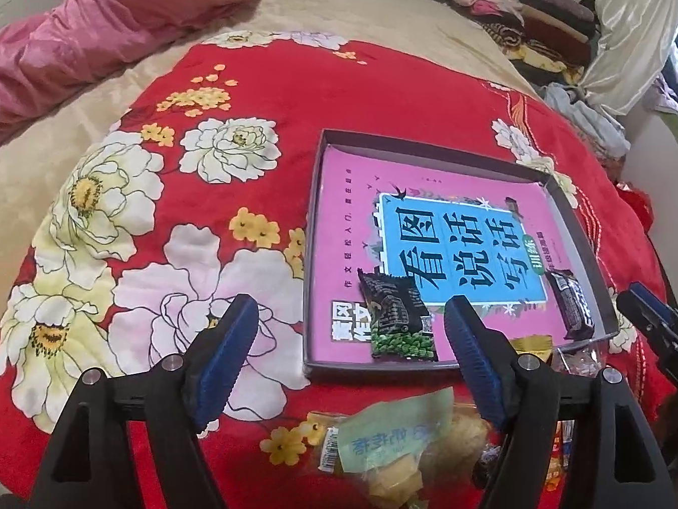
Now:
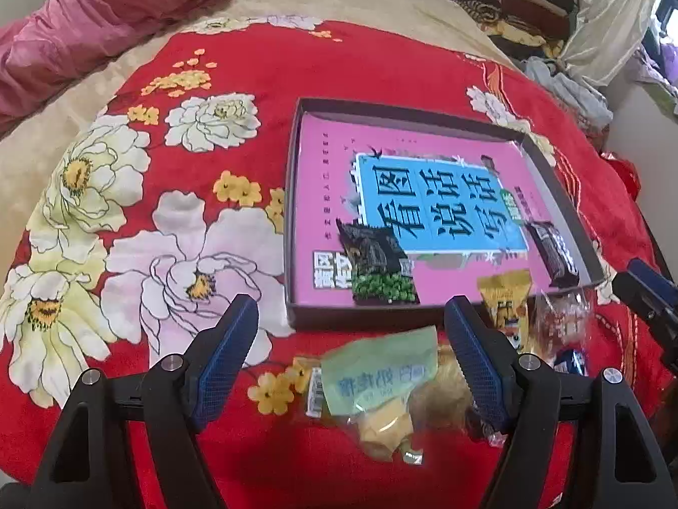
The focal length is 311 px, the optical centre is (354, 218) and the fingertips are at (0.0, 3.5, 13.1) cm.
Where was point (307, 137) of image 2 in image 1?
[330, 173]
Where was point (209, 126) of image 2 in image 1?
[227, 155]
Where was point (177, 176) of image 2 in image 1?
[192, 208]
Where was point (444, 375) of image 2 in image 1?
[457, 434]
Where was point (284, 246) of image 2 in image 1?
[303, 294]
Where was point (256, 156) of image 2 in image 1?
[275, 191]
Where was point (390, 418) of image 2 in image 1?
[401, 476]
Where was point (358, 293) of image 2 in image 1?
[377, 351]
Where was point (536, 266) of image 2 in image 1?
[554, 318]
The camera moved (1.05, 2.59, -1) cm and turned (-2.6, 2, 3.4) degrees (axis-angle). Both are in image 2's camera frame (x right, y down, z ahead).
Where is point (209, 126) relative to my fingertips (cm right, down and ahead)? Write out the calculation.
Match in image 1: (227, 155)
Lens distortion: too large to triangulate
Depth ≈ 27.4 cm
Right of the camera ≈ -14.3 cm
Down from the camera ≈ -9.0 cm
From the fingertips = (right, down, depth) - fingertips = (-14.3, -9.0, 27.4) - (0.0, 3.5, 13.1) = (-14.3, -12.5, 14.3) cm
Between the fingers? no
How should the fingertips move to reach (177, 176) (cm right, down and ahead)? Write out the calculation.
Match in image 1: (192, 208)
Lens distortion: too large to triangulate
Depth ≈ 23.9 cm
Right of the camera ≈ -15.4 cm
Down from the camera ≈ -3.6 cm
From the fingertips = (right, down, depth) - fingertips = (-15.4, -3.6, 23.9) - (0.0, 3.5, 13.1) = (-15.4, -7.1, 10.8) cm
Between the fingers? no
